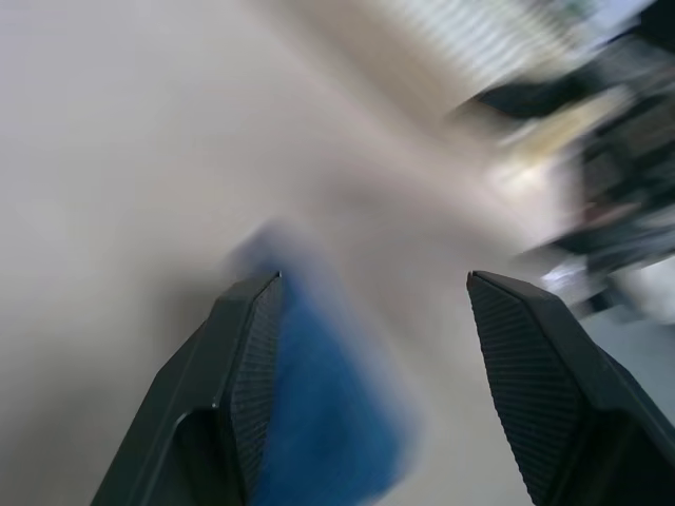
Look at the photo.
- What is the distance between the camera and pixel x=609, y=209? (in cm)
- Approximately 18.3 cm.
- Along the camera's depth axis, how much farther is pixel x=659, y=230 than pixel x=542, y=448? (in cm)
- That's about 10.1 cm.
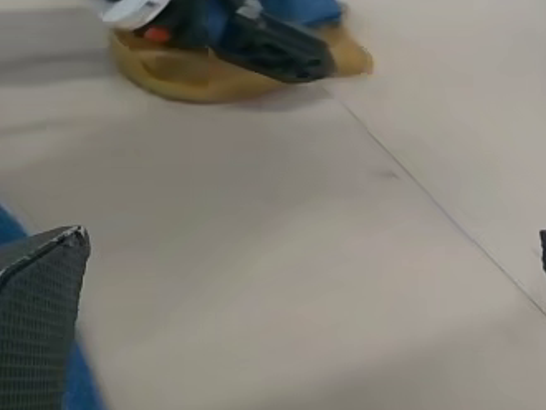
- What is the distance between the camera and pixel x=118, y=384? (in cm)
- Approximately 19.5 cm.
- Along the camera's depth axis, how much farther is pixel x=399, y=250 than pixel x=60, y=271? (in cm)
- That's about 18.3 cm.
